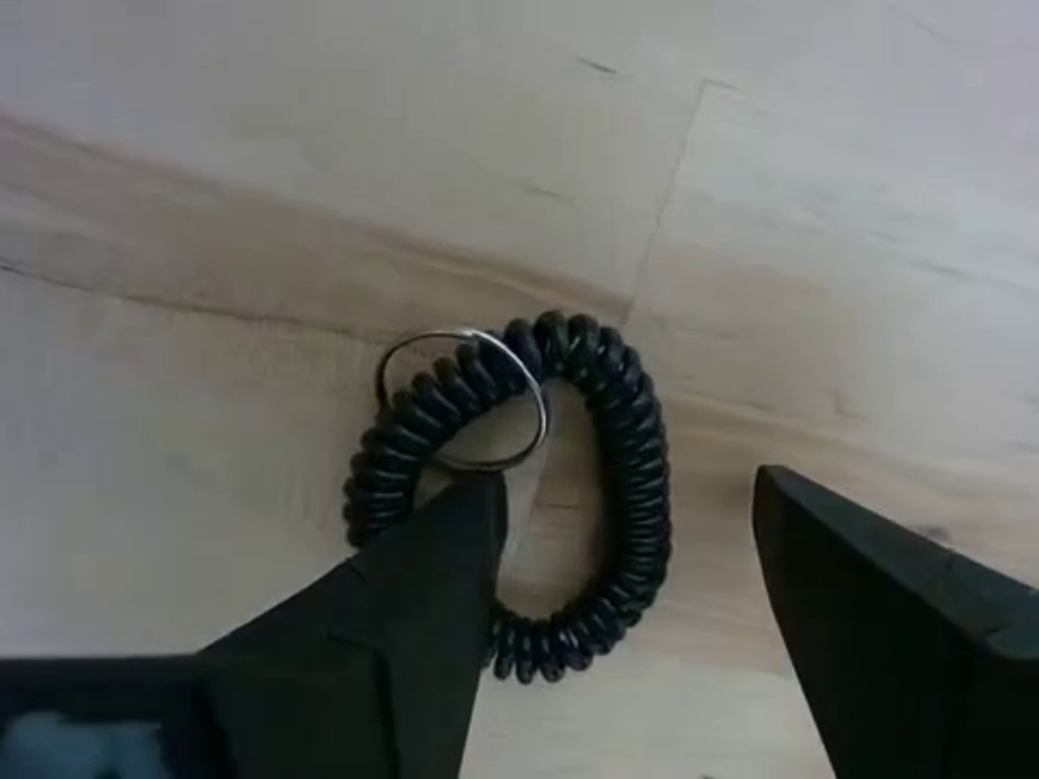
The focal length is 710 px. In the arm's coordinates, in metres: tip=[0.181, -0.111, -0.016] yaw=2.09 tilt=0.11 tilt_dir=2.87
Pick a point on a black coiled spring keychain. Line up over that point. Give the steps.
Black coiled spring keychain: pixel (633, 481)
Going straight down, the gripper lands at: (640, 504)
Offset right in the image: about -0.003 m
Offset up in the image: about 0.006 m
Image right, in the arm's axes = (cos(yaw), sin(yaw)) = (cos(2.09), sin(2.09)) = (-0.496, 0.868)
Image up, in the arm's axes = (-sin(yaw), cos(yaw)) = (-0.868, -0.496)
Move = offset right * image right + offset up * image up = -0.003 * (-0.496, 0.868) + 0.006 * (-0.868, -0.496) = (-0.004, -0.006) m
Target = tip + move = (0.181, -0.111) + (-0.004, -0.006) = (0.177, -0.117) m
Length of the move = sqrt((-0.004)^2 + (-0.006)^2) = 0.007 m
Lined up to begin with (within 0.02 m)? 0.007 < 0.02, so yes
